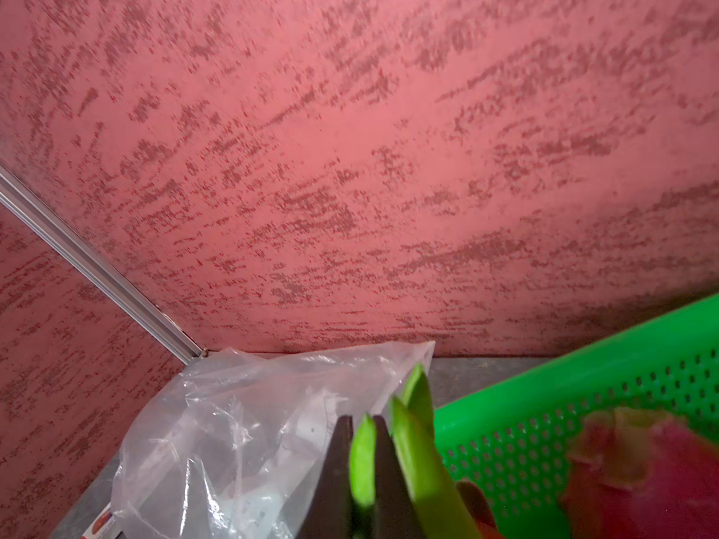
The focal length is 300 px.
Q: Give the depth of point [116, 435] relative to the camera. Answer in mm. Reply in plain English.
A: About 595 mm.
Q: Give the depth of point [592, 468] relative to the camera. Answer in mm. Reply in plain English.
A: About 142 mm.
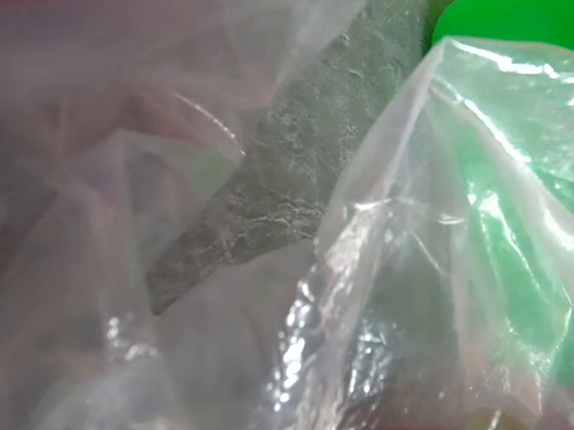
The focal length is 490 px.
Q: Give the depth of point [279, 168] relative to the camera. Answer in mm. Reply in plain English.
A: About 152 mm.
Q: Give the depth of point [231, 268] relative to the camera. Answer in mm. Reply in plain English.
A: About 136 mm.
